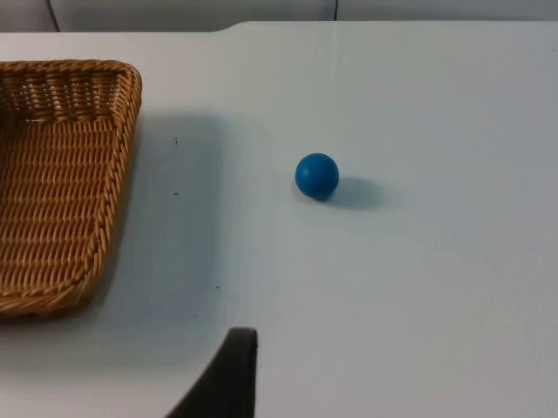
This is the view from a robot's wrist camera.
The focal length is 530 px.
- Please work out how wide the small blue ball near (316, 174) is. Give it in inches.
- about 1.7 inches
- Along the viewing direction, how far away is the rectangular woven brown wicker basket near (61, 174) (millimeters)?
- about 532 millimeters
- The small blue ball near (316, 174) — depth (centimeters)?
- about 49.2 centimeters
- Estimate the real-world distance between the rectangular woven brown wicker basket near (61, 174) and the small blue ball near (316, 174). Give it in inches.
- about 10.0 inches
